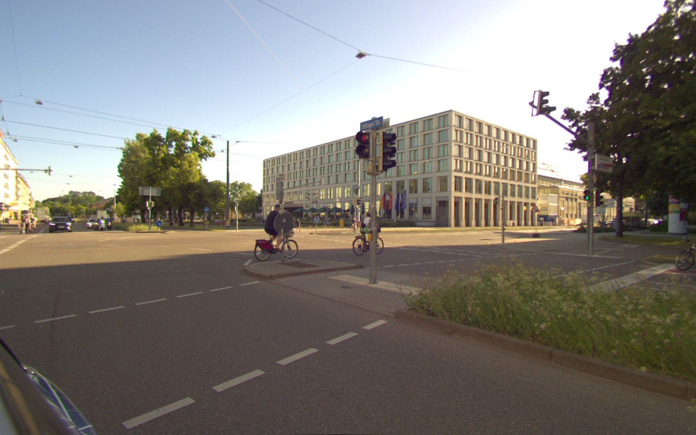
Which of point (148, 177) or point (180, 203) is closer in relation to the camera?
point (180, 203)

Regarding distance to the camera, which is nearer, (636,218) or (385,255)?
(385,255)

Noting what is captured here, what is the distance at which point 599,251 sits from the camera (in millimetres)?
19367

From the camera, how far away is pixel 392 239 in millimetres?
26746

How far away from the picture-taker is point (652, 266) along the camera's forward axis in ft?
42.0

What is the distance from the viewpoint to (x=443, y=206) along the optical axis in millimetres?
76274

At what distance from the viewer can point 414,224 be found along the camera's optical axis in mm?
70651

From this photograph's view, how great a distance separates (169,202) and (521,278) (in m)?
64.8

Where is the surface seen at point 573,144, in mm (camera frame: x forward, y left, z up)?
(23891, -15229, 4619)

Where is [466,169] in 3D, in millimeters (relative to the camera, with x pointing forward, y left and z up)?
(75915, -26069, 9517)

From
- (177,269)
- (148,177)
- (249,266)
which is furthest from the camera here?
(148,177)

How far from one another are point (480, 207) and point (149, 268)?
252ft

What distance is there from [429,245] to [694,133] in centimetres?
1335

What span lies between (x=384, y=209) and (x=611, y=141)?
56.7 metres

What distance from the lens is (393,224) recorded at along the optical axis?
67.0 m

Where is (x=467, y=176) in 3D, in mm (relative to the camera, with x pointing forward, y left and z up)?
(75377, -25945, 8010)

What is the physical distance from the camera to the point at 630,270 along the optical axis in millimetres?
11226

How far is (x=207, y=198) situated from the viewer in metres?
56.7

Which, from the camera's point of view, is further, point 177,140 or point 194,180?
point 177,140

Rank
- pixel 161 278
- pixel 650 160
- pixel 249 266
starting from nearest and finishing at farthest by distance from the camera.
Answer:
pixel 161 278, pixel 249 266, pixel 650 160

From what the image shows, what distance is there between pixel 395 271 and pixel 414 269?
1.01 metres

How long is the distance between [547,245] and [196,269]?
2149 cm

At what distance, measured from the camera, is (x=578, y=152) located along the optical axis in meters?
25.9
